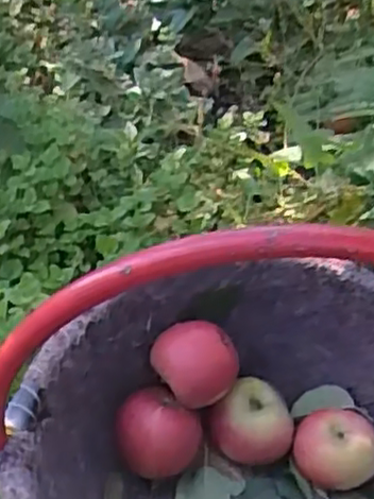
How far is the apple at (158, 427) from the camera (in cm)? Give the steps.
Edges: (158, 386), (158, 480)
True size ≈ 9.0 cm
Size in the image = 480 − 386 = 94 px
Focal length ≈ 750 px
Distance from the camera = focal length × true size ÷ size in the image = 750 × 9.0 ÷ 94 = 71.8 cm
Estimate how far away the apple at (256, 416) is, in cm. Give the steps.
Edges: (250, 376), (250, 465)
True size ≈ 8.6 cm
Size in the image = 465 − 376 = 89 px
Distance from the camera = focal length × true size ÷ size in the image = 750 × 8.6 ÷ 89 = 72.5 cm
